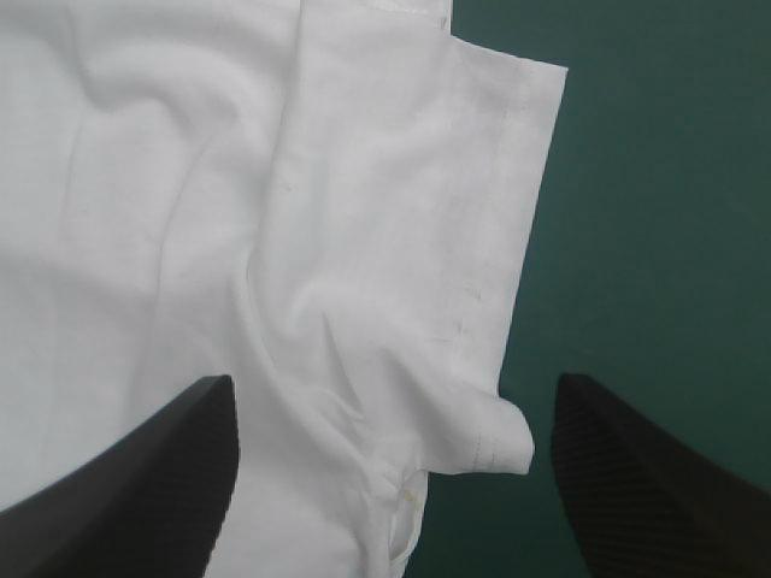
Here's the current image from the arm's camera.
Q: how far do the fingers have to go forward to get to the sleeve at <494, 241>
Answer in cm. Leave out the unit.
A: 13.9
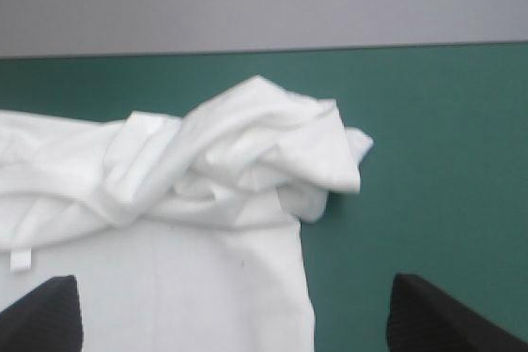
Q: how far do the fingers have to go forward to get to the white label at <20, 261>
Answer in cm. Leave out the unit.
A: 21.4
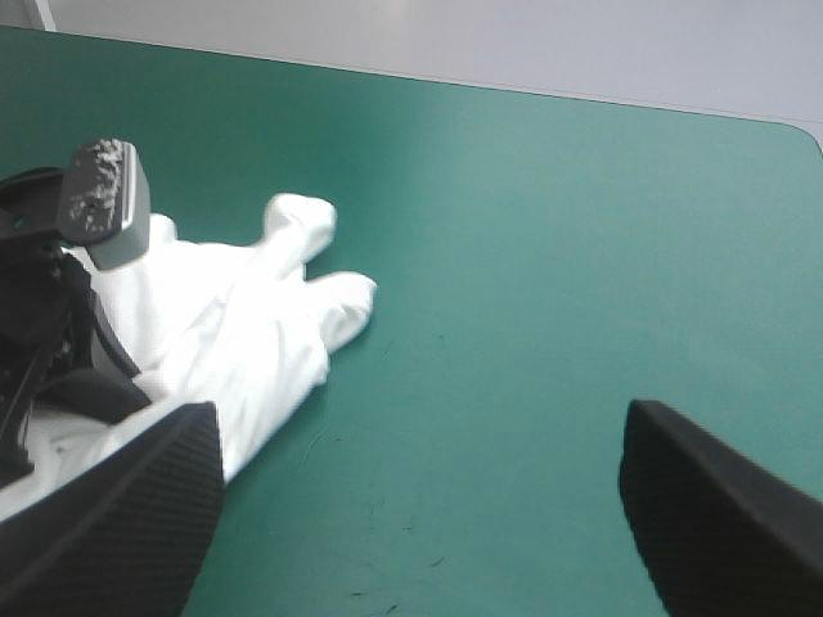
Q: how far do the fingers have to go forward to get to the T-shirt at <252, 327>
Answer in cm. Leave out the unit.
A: 28.3
